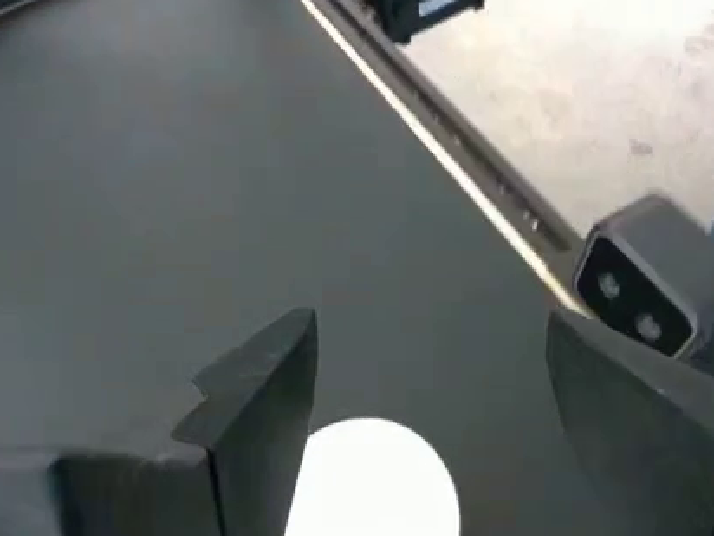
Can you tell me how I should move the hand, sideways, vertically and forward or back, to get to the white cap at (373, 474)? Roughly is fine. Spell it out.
one centimetre left, four centimetres down, one centimetre forward
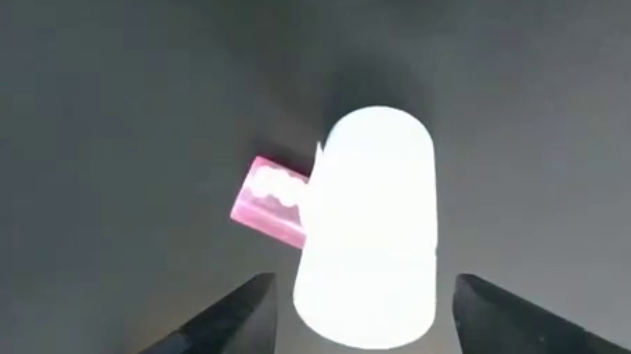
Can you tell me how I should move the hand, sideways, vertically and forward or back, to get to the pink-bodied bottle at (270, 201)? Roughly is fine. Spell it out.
three centimetres left, one centimetre up, four centimetres forward
